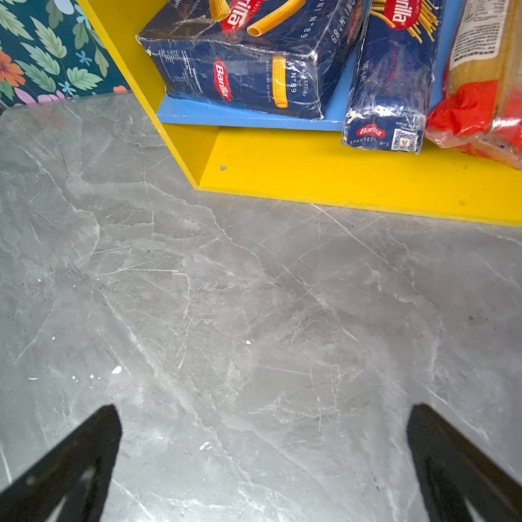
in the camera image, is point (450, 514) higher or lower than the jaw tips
Lower.
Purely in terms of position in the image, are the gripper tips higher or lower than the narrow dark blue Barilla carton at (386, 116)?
Lower.
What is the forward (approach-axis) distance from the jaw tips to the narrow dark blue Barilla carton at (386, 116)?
0.188 m.
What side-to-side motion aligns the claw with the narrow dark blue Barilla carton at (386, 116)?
Right 0.101 m.
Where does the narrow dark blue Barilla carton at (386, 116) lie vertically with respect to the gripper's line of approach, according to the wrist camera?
Up 0.072 m.
